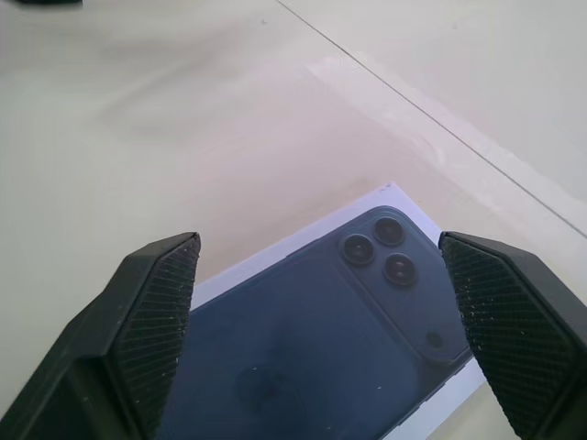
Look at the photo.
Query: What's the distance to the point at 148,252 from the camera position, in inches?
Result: 3.2 inches
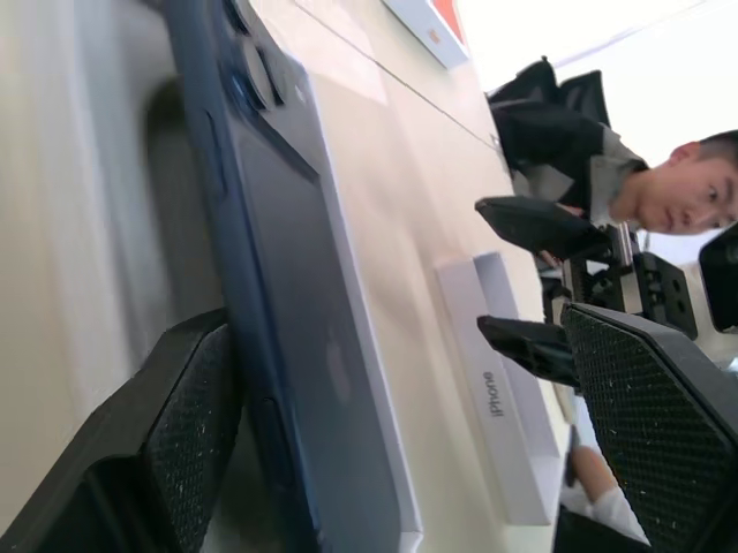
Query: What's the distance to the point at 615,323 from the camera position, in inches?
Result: 3.2 inches
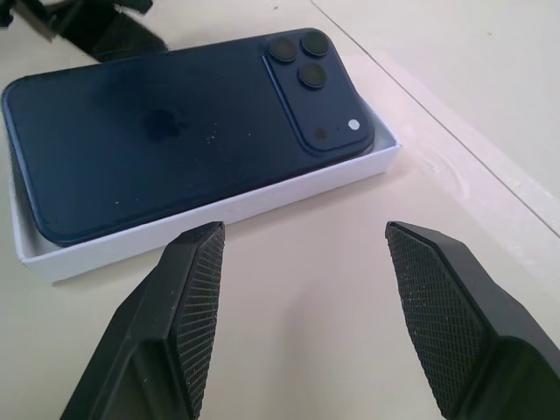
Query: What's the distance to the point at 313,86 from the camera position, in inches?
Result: 7.0 inches
